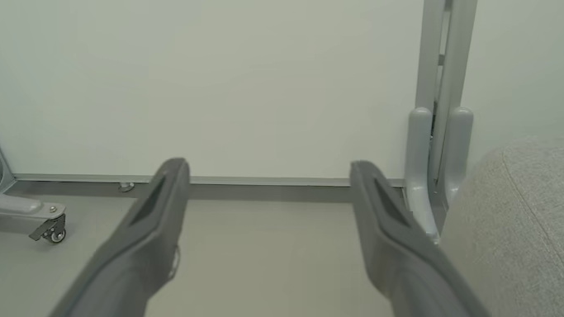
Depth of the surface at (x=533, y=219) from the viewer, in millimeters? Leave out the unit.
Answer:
356
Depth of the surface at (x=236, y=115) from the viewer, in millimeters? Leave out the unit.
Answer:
794
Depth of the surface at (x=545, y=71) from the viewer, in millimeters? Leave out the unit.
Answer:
677
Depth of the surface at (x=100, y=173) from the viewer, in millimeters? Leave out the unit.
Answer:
920
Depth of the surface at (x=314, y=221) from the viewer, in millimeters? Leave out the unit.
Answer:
849
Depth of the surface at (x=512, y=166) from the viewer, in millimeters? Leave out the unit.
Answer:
420
